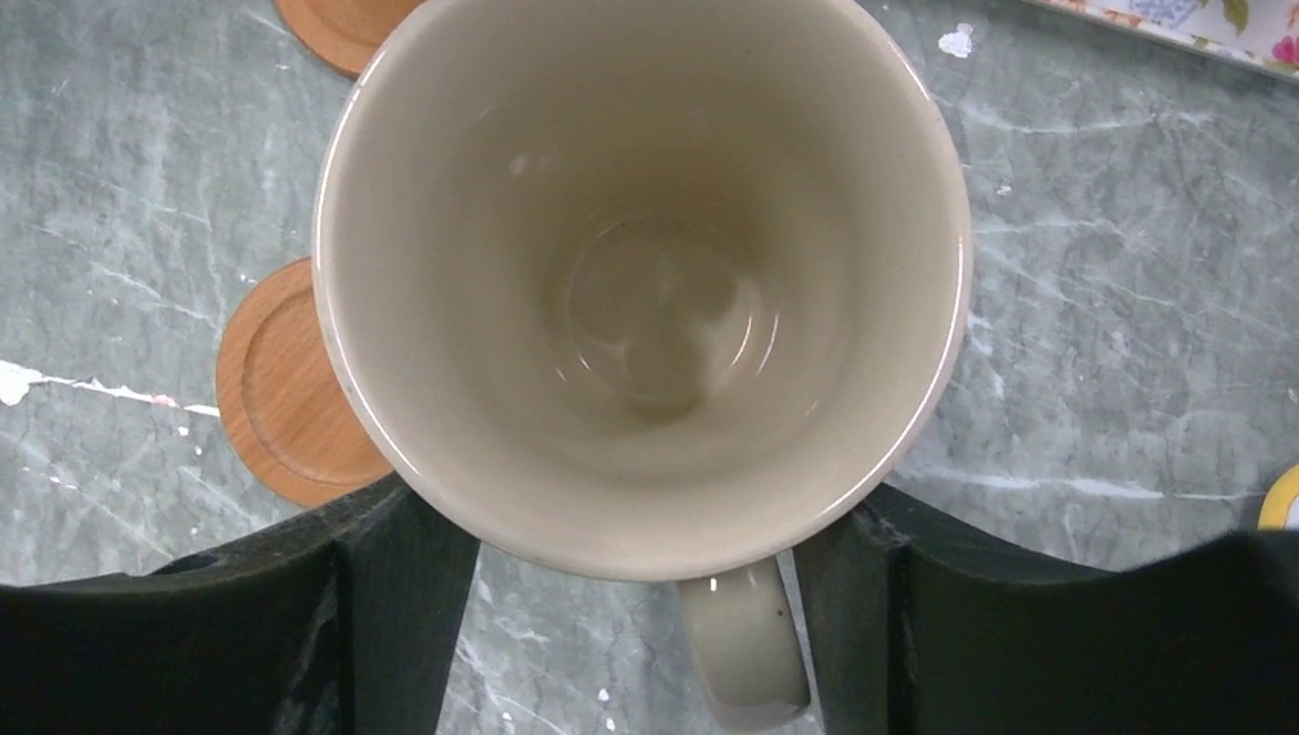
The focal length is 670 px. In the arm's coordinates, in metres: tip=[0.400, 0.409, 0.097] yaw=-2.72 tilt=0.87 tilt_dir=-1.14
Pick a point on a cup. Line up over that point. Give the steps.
Cup: at (642, 256)
Where the gripper would land: (636, 447)
Offset right in the picture ≈ 0.001 m
Offset up in the picture ≈ 0.044 m
Picture right, in the arm's axes = (cos(yaw), sin(yaw)) = (cos(-2.72), sin(-2.72)) = (-0.912, -0.409)
Picture up, in the arm's axes = (-sin(yaw), cos(yaw)) = (0.409, -0.912)
Move = offset right · picture right + offset up · picture up = 0.001 · (-0.912, -0.409) + 0.044 · (0.409, -0.912) = (0.017, -0.041) m
Target = tip + move = (0.400, 0.409) + (0.017, -0.041) = (0.417, 0.368) m
Distance to move = √(0.017² + (-0.041)²) = 0.044 m
Lined up before the move (within 0.02 m)? 0.044 ≥ 0.02, so no
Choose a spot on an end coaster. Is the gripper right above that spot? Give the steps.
End coaster: at (294, 432)
Where the gripper would land: (636, 447)
Offset right in the picture ≈ -0.122 m
Offset up in the picture ≈ -0.004 m
Picture right, in the arm's axes = (cos(yaw), sin(yaw)) = (cos(-2.72), sin(-2.72)) = (-0.912, -0.409)
Picture up, in the arm's axes = (-sin(yaw), cos(yaw)) = (0.409, -0.912)
Move = offset right · picture right + offset up · picture up = -0.122 · (-0.912, -0.409) + (-0.004) · (0.409, -0.912) = (0.110, 0.054) m
Target = tip + move = (0.400, 0.409) + (0.110, 0.054) = (0.510, 0.463) m
Distance to move = √(0.110² + 0.054²) = 0.123 m
Lined up (within 0.02 m)? 0.123 ≥ 0.02, so no
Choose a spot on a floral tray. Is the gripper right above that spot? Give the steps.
Floral tray: at (1243, 31)
Where the gripper would land: (636, 447)
Offset right in the picture ≈ 0.200 m
Offset up in the picture ≈ 0.132 m
Picture right, in the arm's axes = (cos(yaw), sin(yaw)) = (cos(-2.72), sin(-2.72)) = (-0.912, -0.409)
Picture up, in the arm's axes = (-sin(yaw), cos(yaw)) = (0.409, -0.912)
Move = offset right · picture right + offset up · picture up = 0.200 · (-0.912, -0.409) + 0.132 · (0.409, -0.912) = (-0.128, -0.202) m
Target = tip + move = (0.400, 0.409) + (-0.128, -0.202) = (0.272, 0.207) m
Distance to move = √((-0.128)² + (-0.202)²) = 0.239 m
Lined up (within 0.02 m)? 0.239 ≥ 0.02, so no
